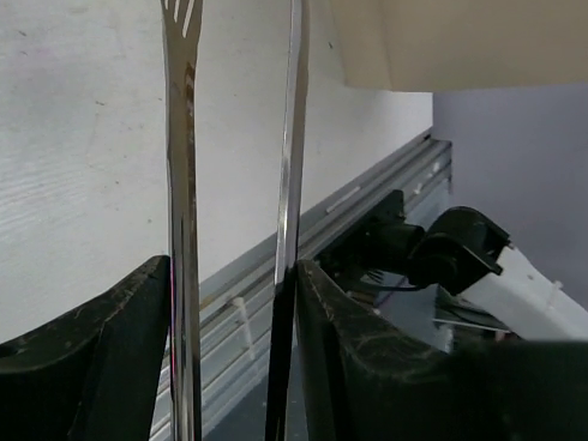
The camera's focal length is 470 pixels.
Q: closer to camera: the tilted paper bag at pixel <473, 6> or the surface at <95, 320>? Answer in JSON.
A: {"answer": "surface at <95, 320>"}
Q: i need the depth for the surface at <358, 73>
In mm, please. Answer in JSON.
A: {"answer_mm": 493}
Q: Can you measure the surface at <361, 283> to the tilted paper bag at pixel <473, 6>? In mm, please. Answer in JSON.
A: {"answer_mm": 352}
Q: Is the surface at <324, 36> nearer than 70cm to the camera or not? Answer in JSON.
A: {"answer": true}
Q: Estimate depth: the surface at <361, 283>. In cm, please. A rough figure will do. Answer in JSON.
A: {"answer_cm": 61}
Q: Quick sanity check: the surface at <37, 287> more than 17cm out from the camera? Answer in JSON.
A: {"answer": true}
